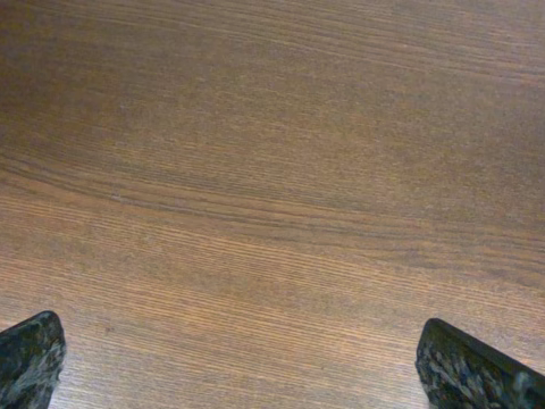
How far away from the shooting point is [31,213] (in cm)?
28.6

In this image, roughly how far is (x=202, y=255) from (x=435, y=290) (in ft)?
0.592

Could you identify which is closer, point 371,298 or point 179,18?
point 371,298

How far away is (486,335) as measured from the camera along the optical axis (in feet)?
0.928

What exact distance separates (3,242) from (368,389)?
11.93 inches

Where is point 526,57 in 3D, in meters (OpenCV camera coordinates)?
(0.223, -0.130, 0.338)

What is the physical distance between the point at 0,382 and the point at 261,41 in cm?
32.3

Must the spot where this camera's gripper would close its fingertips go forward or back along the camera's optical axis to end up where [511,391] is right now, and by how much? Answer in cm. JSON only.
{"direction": "back", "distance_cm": 2.7}

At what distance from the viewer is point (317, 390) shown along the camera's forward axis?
0.881ft

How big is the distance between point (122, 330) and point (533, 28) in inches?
17.16

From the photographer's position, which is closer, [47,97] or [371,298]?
[371,298]

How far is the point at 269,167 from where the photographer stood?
0.304 meters

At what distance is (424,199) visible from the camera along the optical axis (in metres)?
0.304

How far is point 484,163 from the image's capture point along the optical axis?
31.4 centimetres

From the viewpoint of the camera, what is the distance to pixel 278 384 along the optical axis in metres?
0.268

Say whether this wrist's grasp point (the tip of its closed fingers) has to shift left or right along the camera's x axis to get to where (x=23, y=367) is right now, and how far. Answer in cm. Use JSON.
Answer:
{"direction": "left", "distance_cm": 4.5}

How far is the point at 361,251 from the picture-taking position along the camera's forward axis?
0.292 metres

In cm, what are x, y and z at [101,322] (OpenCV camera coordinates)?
(-13.0, 8.9, 27.1)

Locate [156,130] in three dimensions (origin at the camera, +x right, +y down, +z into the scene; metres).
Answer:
(-0.099, -0.063, 0.307)

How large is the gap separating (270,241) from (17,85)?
10.34 inches

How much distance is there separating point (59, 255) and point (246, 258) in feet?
0.487

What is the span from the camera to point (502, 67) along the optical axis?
335 mm

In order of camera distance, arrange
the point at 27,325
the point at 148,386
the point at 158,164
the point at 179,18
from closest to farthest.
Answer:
the point at 27,325 < the point at 148,386 < the point at 158,164 < the point at 179,18

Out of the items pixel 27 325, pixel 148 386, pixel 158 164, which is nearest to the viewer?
pixel 27 325

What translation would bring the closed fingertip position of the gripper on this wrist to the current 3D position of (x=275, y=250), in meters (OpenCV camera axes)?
(0.009, 0.002, 0.194)

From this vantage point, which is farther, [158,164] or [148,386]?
[158,164]

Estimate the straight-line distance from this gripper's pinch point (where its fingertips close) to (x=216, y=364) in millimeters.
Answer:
196
